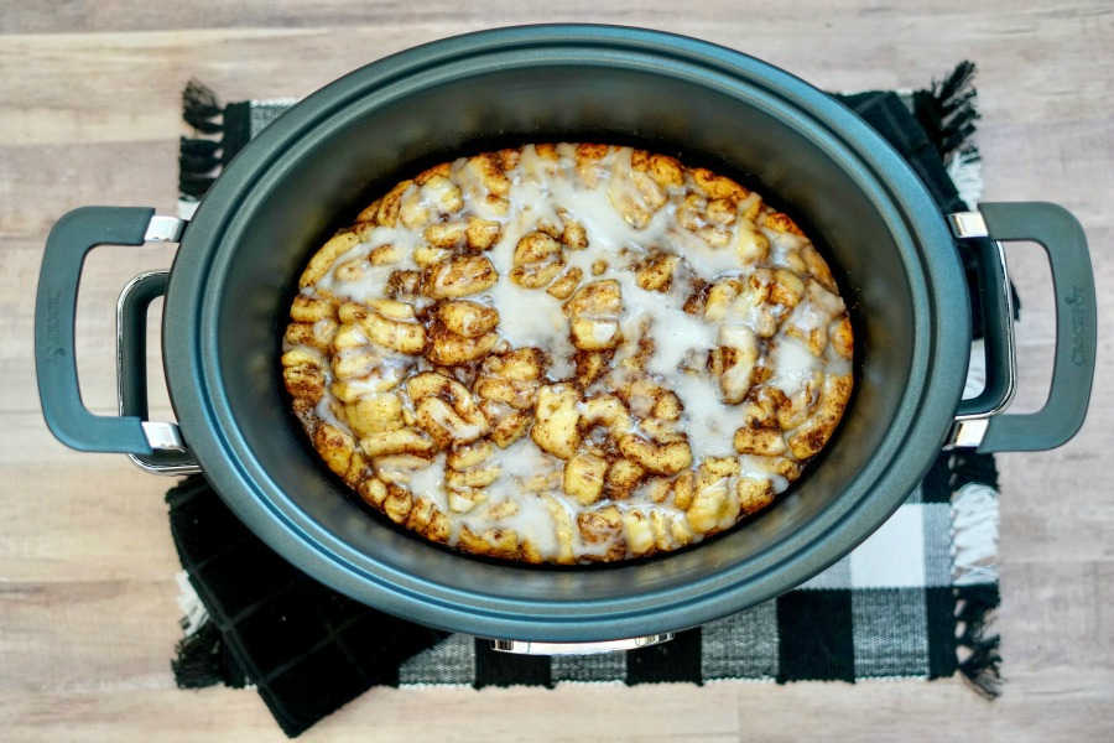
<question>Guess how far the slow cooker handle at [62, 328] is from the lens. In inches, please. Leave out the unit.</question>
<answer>21.2</answer>
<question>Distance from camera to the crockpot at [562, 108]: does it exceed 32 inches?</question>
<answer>No.</answer>
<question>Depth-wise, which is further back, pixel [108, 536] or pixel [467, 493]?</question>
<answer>pixel [108, 536]</answer>
